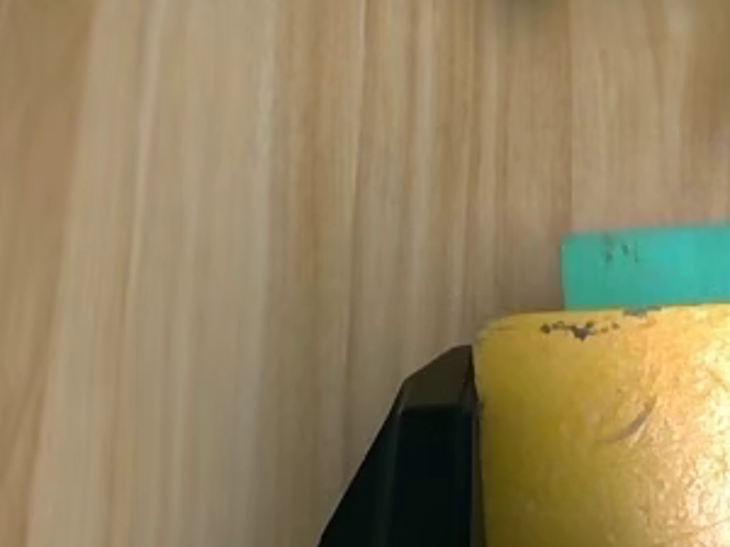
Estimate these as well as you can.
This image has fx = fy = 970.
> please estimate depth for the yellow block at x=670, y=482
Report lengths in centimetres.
It's roughly 10.5 cm from the lens.
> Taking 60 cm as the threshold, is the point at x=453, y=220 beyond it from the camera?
No
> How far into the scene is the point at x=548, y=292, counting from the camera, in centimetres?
Estimated at 24.2 cm.
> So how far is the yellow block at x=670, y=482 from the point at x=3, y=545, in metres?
Just about 0.200 m.
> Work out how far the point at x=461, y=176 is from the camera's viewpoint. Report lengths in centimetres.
That's 25.8 cm.
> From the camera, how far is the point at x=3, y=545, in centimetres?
Roughly 25.4 cm.
